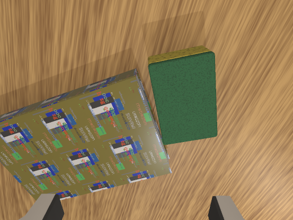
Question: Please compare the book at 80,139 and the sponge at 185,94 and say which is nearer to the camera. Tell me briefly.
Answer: Closer: the sponge

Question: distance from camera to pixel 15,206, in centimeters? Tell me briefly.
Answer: Pixel 15,206 sits about 32.9 centimeters away.

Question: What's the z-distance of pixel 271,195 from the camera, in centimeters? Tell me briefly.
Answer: Close to 31.6 centimeters.

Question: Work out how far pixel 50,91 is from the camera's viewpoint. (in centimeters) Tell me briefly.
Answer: Maybe 23.2 centimeters.

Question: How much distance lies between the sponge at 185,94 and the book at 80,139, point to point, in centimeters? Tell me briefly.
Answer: The distance is about 13.4 centimeters.

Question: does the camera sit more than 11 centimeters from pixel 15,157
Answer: Yes

